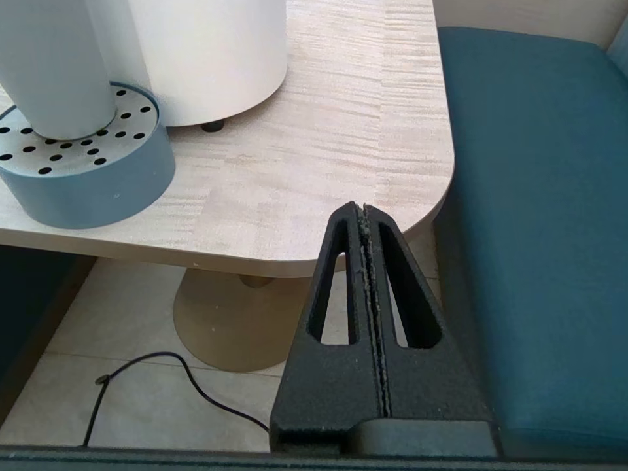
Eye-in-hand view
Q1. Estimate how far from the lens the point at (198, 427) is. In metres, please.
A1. roughly 0.904 metres

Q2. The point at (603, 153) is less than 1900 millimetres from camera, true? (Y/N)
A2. Y

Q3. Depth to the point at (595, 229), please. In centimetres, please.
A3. roughly 73.4 centimetres

